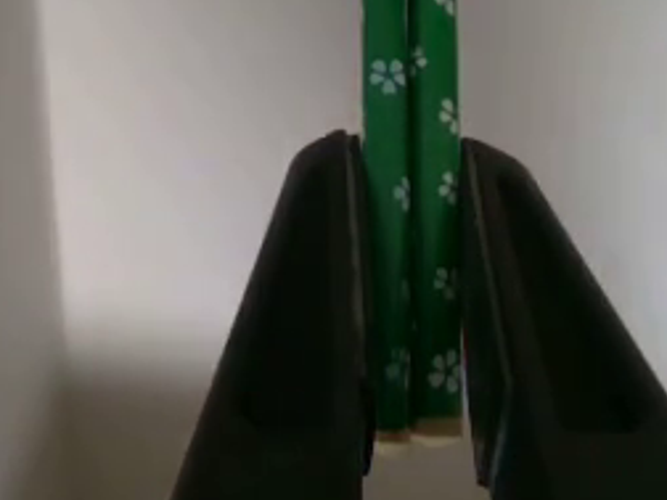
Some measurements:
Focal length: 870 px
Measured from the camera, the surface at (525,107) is 0.234 meters away.
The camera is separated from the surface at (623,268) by 0.250 meters.
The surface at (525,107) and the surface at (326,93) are 0.054 meters apart.
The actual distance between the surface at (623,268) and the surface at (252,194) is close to 0.110 meters.
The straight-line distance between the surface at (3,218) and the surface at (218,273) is 0.066 meters.
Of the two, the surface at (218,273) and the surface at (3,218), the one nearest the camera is the surface at (3,218).
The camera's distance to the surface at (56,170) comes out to 0.257 meters.
